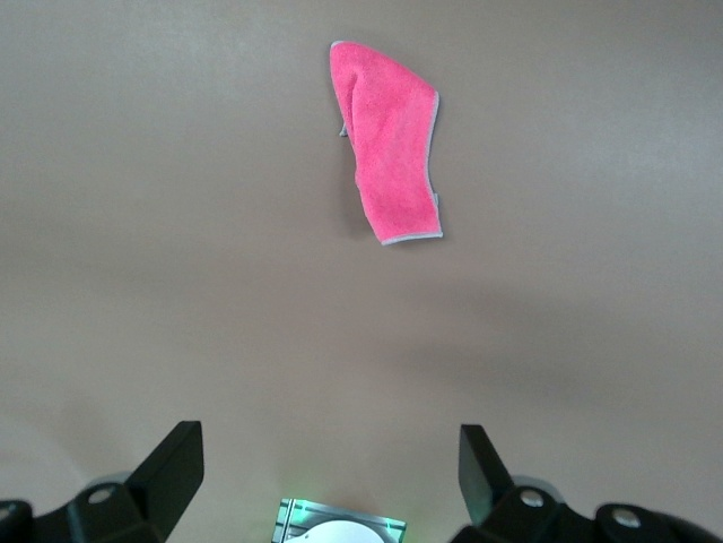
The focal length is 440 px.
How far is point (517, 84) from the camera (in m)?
0.50
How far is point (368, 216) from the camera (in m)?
0.49
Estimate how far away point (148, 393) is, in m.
0.61
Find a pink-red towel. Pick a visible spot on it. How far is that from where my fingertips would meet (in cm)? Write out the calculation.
Where the fingertips would meet: at (335, 432), depth: about 16.4 cm
Pink-red towel: at (388, 104), depth: about 48.6 cm
Ahead = object depth - fingertip depth = 48.6 - 16.4 = 32.2 cm
Right of the fingertips: about 3.7 cm
Down from the fingertips: about -24.7 cm
Distance = sqrt(ahead^2 + right^2 + down^2) = sqrt(32.2^2 + 3.7^2 + (-24.7)^2) = 40.8 cm
